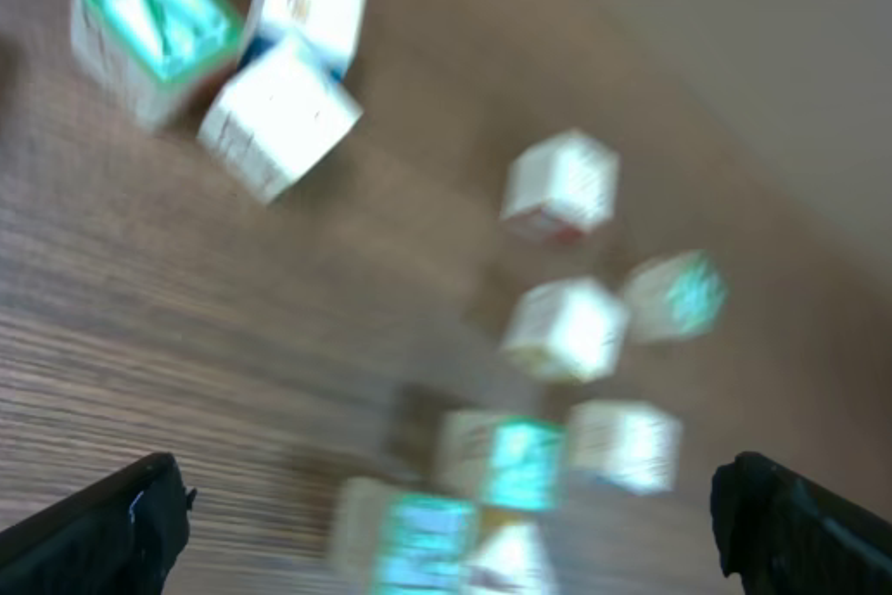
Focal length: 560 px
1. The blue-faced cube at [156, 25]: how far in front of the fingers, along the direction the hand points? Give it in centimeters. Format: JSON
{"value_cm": 8.5}
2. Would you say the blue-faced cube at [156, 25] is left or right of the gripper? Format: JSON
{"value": "left"}
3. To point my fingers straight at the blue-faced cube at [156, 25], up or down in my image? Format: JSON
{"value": "up"}
